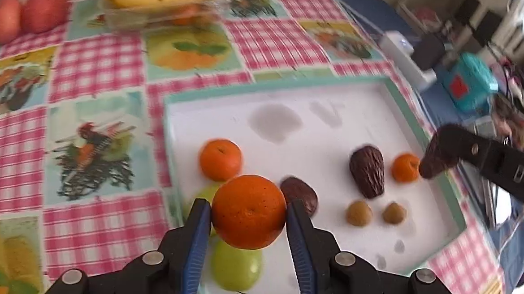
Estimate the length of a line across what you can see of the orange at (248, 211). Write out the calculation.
Physical span ≈ 3.3 cm
Endpoints: (248, 174), (248, 249)
Apparent span = 249 - 174 = 75 px
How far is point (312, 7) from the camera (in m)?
0.46
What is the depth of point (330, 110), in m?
0.32
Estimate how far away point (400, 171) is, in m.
0.27
